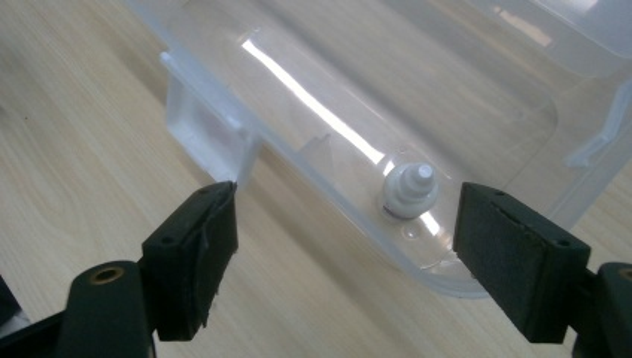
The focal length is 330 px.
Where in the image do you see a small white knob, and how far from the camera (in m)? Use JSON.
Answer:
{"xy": [409, 191], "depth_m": 0.168}

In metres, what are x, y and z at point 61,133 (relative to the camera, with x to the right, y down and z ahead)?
(-0.217, -0.039, 0.275)

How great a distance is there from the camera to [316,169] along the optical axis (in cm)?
24.7

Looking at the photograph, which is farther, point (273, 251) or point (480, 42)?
point (480, 42)

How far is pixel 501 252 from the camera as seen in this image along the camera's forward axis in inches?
3.13

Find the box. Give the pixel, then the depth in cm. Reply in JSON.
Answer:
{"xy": [416, 112], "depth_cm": 25.0}

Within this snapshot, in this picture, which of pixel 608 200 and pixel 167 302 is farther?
pixel 608 200

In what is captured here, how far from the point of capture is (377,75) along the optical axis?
10.26 inches

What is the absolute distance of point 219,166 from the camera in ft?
0.640

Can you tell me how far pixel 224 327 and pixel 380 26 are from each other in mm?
264

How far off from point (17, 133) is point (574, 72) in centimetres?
46.0

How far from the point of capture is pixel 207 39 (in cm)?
28.3

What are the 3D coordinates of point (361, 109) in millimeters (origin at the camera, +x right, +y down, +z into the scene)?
(36, -54, 255)

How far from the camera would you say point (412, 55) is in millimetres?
262

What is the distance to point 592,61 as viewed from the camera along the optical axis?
247 mm

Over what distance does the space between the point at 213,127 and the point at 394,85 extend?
0.147 m

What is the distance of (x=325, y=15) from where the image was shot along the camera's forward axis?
0.278m

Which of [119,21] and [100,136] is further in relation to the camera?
[119,21]

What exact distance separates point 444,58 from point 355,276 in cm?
18.4
